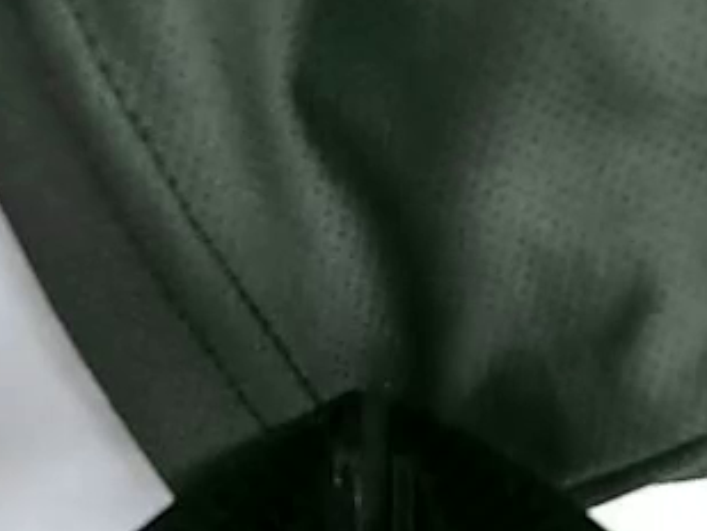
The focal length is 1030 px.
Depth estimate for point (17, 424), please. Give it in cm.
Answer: 14.1 cm.
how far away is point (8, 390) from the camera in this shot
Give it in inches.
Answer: 5.5 in.
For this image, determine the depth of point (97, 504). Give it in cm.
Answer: 14.5 cm.
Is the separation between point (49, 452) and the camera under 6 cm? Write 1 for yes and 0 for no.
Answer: 0
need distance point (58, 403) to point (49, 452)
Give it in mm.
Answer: 7 mm.
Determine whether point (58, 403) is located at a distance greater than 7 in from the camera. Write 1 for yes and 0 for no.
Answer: 0
